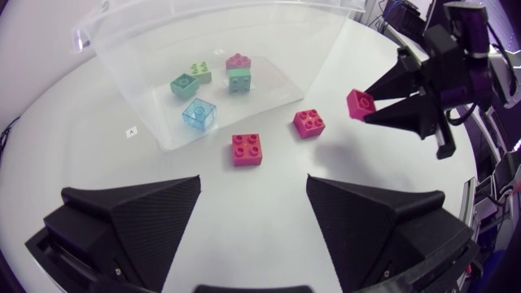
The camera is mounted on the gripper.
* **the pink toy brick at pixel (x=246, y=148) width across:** 1.2 in
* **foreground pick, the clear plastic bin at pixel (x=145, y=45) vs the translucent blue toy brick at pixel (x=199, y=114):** the clear plastic bin
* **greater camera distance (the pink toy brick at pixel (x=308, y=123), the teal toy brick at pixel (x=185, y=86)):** the pink toy brick
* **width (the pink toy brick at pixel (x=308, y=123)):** 1.4 in
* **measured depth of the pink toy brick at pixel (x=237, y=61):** 6.0 in
